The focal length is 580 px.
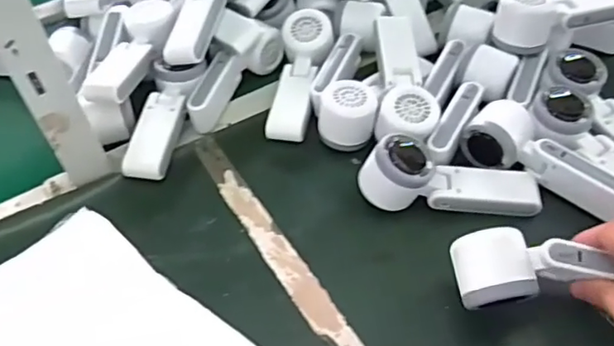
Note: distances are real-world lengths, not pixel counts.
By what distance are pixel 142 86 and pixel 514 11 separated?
16.01 inches

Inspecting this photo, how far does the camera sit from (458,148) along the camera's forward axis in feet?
1.95

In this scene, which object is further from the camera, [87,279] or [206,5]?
[206,5]

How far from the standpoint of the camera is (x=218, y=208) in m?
0.57

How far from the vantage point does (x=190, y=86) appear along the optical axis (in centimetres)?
64.4

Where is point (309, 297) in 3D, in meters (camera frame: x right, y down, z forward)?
(0.002, 0.109, 0.504)

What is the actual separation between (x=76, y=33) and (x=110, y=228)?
31.7 cm

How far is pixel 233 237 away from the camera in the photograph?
1.808 ft

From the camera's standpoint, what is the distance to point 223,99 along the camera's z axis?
65.3 centimetres

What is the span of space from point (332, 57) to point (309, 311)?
297mm

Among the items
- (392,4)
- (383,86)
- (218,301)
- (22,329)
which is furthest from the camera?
(392,4)

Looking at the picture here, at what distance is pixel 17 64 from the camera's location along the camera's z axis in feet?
1.54

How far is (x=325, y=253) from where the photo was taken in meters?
0.54

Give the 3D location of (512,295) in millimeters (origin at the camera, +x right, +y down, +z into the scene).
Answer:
(160, 96, 449)

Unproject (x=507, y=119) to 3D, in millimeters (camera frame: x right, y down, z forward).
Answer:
(199, -53, 571)

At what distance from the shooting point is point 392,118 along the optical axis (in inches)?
22.23

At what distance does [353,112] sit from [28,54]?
298 millimetres

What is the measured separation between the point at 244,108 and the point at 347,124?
136 millimetres

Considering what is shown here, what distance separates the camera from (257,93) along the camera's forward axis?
2.211 ft

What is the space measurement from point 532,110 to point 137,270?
0.41 metres

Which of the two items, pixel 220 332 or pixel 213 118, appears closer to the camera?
pixel 220 332

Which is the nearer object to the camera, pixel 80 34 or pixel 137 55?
pixel 137 55

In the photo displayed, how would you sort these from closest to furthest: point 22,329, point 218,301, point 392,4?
point 22,329, point 218,301, point 392,4
